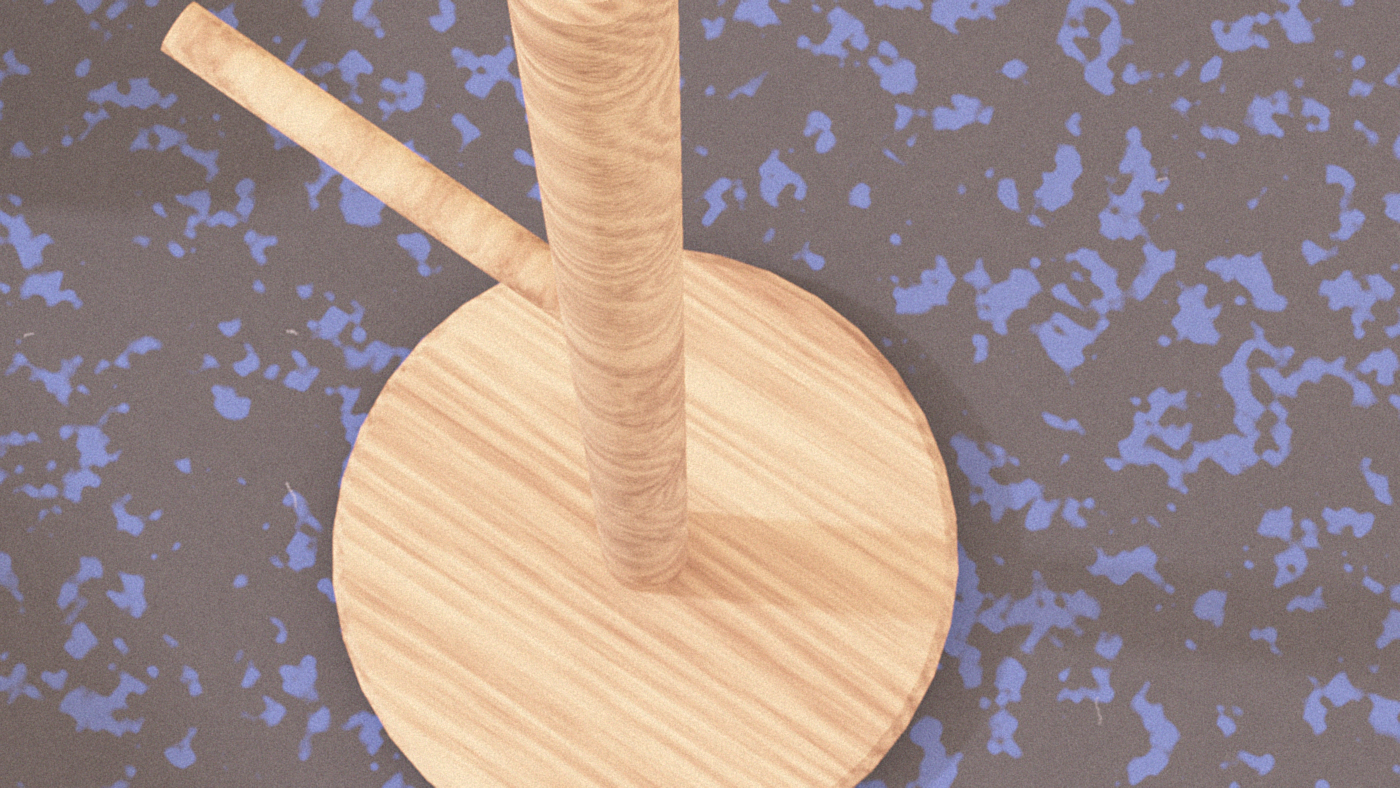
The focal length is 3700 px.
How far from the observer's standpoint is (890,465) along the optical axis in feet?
2.84

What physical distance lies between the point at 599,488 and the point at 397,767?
0.15 meters

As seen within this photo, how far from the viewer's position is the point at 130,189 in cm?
89.3

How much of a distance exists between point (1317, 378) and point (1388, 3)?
96mm

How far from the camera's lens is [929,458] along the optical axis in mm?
866

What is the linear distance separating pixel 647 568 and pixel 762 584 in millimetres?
46

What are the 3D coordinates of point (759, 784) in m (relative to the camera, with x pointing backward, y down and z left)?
(-0.852, 0.090, -0.014)

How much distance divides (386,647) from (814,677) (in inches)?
3.92

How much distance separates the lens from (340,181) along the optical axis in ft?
2.93

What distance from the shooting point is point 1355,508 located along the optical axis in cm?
87.8

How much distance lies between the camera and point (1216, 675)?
87.1 centimetres

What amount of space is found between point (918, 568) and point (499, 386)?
10.7cm

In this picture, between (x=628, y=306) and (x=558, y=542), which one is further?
(x=558, y=542)

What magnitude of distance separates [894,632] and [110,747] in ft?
0.61

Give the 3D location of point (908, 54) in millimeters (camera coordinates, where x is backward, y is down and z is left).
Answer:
(-900, -83, -51)

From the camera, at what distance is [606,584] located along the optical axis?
861 millimetres

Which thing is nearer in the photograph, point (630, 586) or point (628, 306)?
point (628, 306)

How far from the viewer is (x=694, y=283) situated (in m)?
0.88

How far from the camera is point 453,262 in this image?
2.920 ft

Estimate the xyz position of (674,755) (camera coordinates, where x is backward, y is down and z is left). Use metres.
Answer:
(-0.853, 0.083, 0.006)

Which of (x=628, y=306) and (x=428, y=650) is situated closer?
(x=628, y=306)
